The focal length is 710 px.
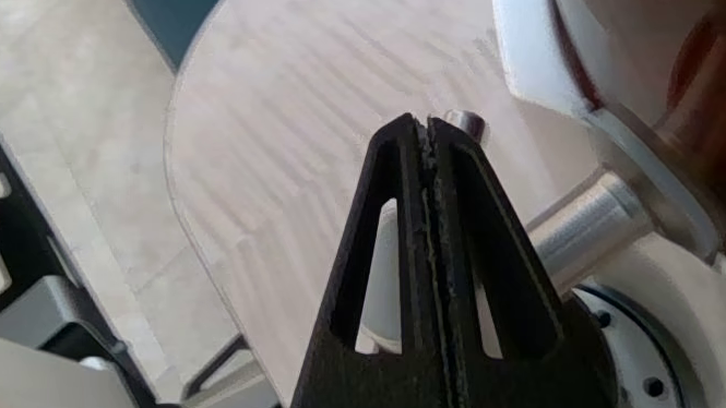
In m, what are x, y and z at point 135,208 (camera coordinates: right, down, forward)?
(-0.519, 0.010, 1.591)

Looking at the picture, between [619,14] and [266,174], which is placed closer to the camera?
[619,14]

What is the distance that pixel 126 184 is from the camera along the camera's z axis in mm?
1627

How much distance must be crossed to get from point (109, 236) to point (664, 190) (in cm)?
160.5

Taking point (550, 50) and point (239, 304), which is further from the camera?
point (239, 304)

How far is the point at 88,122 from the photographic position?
1.76 metres

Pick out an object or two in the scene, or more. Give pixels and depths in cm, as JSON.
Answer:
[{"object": "steel spigot", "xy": [595, 215], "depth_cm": 13.8}]

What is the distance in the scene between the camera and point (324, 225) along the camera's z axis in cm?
44.0

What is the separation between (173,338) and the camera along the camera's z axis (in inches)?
56.47

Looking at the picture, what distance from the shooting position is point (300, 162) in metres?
0.46

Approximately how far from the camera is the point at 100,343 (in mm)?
561

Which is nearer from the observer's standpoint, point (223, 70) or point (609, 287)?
point (609, 287)

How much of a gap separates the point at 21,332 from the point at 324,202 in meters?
0.30

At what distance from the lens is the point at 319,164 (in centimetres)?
45.7

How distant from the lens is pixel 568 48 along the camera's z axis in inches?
5.66

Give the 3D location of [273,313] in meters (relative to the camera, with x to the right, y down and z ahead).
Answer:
(-0.056, 0.067, 0.432)

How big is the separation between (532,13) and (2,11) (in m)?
2.32
